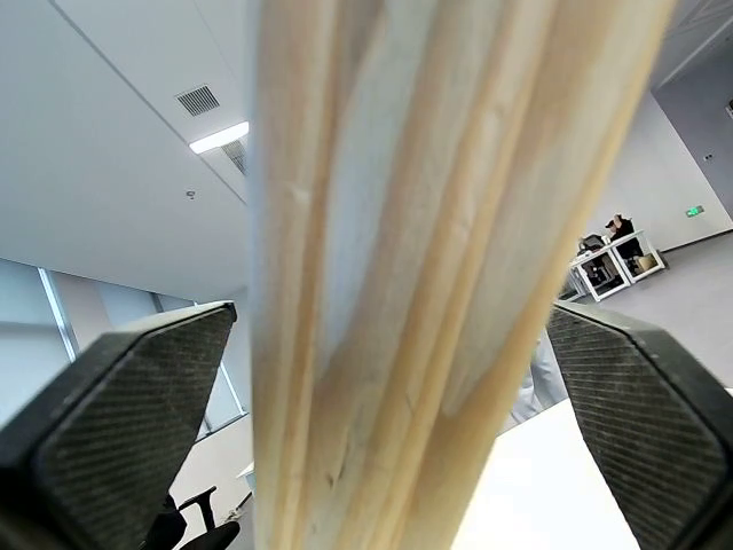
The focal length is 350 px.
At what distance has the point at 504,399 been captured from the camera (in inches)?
3.11

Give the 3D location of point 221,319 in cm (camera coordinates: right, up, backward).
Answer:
(-4.2, -0.7, -9.2)

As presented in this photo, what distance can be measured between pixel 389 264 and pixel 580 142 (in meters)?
0.037

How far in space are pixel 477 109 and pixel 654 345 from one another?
51mm

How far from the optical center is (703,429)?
0.162ft

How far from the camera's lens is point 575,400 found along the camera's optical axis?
83 millimetres

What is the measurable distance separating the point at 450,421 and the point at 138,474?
0.204ft

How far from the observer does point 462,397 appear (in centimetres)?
7.8

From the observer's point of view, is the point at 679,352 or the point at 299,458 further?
the point at 299,458

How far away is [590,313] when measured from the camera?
0.077 metres

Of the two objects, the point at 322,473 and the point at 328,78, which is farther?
the point at 322,473

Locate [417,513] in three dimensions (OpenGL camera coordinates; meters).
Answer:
(0.010, -0.056, -0.089)

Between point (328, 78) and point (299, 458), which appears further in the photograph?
point (299, 458)

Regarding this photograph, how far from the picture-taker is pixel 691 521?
2.04 inches

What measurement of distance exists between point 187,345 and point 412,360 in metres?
0.050

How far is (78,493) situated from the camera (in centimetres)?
5.1

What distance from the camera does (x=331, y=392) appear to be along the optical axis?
8.1 cm

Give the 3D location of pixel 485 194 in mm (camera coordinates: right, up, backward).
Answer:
(18, 17, -60)

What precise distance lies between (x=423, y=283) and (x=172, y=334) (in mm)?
53

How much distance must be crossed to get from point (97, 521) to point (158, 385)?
2.2 cm

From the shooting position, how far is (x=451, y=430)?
81 mm
